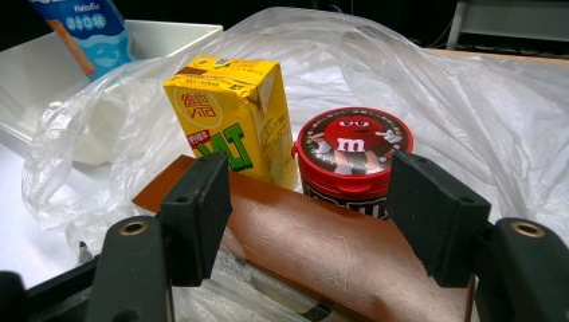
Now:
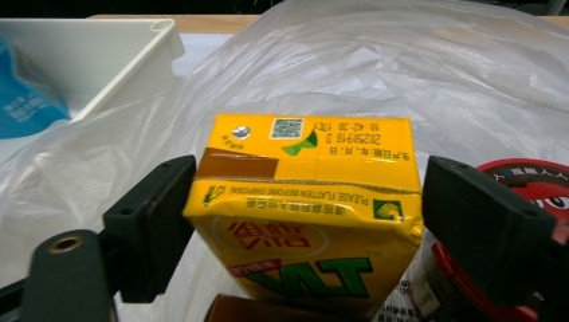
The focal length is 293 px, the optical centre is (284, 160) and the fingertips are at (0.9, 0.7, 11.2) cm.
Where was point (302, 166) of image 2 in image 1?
[216, 72]
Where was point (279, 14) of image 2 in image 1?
[259, 18]
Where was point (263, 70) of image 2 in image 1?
[252, 54]
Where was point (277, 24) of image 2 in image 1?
[259, 25]
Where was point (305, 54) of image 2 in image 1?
[280, 49]
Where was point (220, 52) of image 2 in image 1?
[222, 36]
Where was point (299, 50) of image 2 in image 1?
[276, 44]
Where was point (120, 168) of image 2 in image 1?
[157, 91]
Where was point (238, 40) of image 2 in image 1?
[232, 31]
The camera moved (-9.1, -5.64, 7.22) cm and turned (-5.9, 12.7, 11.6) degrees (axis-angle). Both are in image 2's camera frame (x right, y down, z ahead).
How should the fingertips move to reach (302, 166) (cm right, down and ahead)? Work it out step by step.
In image 1: (216, 72)
Lens distortion: small
With the camera's turn undone = (216, 72) rotated by (5.9, -12.7, -11.6) degrees = (116, 53)
Shift in x = 116 - 302 = -186 px
Pixels from centre = 116 - 284 = -168 px
Depth = (focal length * move right - pixels from centre * move ahead) / shift = (293 * (-9.1) - (-168) * 7.22) / (-186) = (-2666.3 - (-1212.96)) / (-186) = -1453.34 / (-186) = 7.8 cm
Right of the camera = (x - centre x) * depth / focal length = (302 - 284) * 7.8 / 293 = 0.5 cm
Down from the camera = (y - centre y) * depth / focal length = (166 - 160) * 7.8 / 293 = 0.2 cm
Offset = (right, down, depth) - fingertips = (0.5, 0.2, 7.8) - (0.9, 0.7, 11.2) = (-0.4, -0.5, -3.4) cm
Between the fingers? maybe
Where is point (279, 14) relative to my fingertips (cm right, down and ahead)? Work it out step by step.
In image 1: (259, 18)
Lens distortion: small
With the camera's turn undone = (259, 18) rotated by (5.9, -12.7, -11.6) degrees = (152, -15)
Shift in x = 152 - 279 = -127 px
Pixels from centre = 152 - 284 = -132 px
Depth = (focal length * move right - pixels from centre * move ahead) / shift = (293 * (-9.1) - (-132) * 7.22) / (-127) = (-2666.3 - (-953.04)) / (-127) = -1713.26 / (-127) = 13.5 cm
Right of the camera = (x - centre x) * depth / focal length = (279 - 284) * 13.5 / 293 = -0.2 cm
Down from the camera = (y - centre y) * depth / focal length = (14 - 160) * 13.5 / 293 = -6.7 cm
Offset = (right, down, depth) - fingertips = (-0.2, -6.7, 13.5) - (0.9, 0.7, 11.2) = (-1.1, -7.4, 2.3) cm
Between the fingers? no
